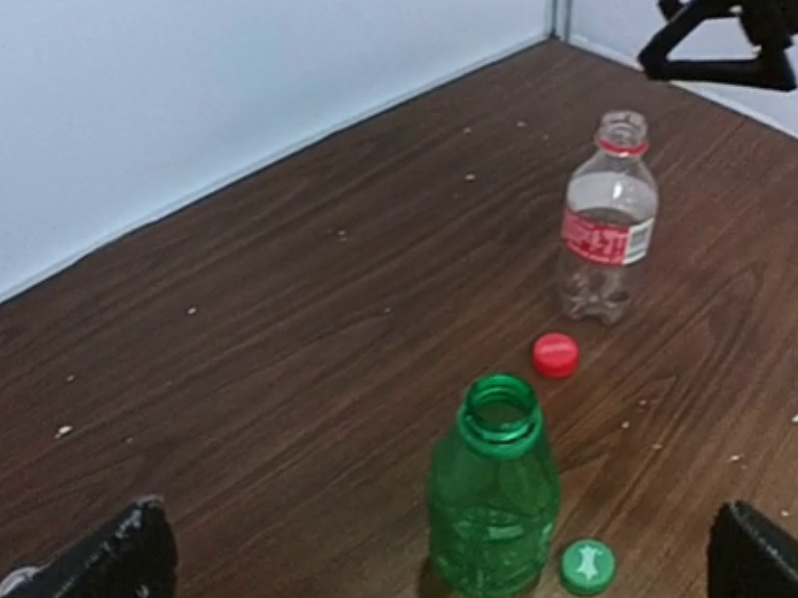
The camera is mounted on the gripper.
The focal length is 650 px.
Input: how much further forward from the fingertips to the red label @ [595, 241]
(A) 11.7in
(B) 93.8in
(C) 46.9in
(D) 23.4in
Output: (A)
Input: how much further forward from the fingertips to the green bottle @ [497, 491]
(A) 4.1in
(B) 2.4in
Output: (A)
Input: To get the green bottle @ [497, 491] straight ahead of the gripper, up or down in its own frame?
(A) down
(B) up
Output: (A)
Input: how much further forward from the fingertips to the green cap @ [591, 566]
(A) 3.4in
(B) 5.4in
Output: (B)
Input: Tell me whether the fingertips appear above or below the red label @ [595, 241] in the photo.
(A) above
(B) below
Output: (B)
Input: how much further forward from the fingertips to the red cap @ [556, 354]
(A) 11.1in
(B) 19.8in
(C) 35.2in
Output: (A)
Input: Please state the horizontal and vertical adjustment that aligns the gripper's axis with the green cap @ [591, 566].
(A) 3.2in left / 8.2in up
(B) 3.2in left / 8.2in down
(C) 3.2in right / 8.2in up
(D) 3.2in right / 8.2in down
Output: (D)
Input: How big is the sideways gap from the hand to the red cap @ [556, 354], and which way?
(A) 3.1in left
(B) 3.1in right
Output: (B)
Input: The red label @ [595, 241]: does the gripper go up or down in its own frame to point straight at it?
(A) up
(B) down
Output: (B)
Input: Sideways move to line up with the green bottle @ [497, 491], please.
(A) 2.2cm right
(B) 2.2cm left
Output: (A)
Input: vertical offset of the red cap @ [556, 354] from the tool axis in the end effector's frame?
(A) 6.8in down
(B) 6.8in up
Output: (A)
